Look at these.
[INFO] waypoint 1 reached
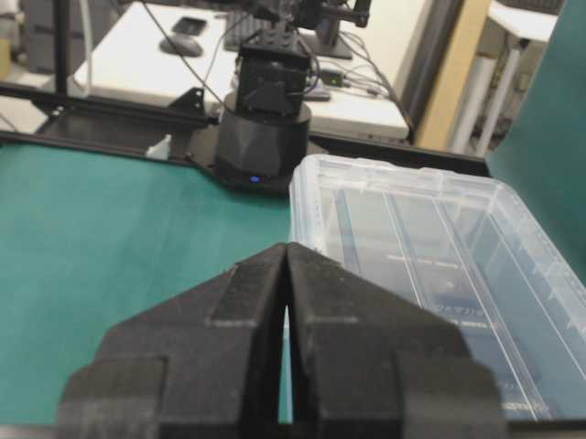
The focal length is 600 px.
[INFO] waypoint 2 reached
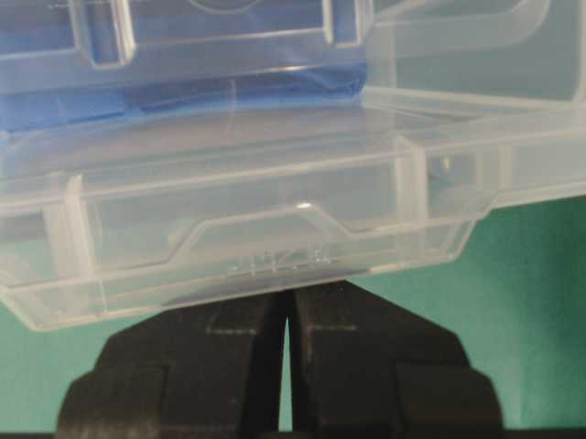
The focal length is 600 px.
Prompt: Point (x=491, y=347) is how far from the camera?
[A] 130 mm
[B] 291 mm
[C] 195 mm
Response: [B] 291 mm

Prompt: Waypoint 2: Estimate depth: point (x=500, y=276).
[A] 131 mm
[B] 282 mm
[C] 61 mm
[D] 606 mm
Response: [B] 282 mm

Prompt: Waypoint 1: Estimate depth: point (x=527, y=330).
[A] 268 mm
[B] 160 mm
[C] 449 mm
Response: [C] 449 mm

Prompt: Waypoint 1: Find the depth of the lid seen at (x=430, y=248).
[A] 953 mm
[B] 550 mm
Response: [B] 550 mm

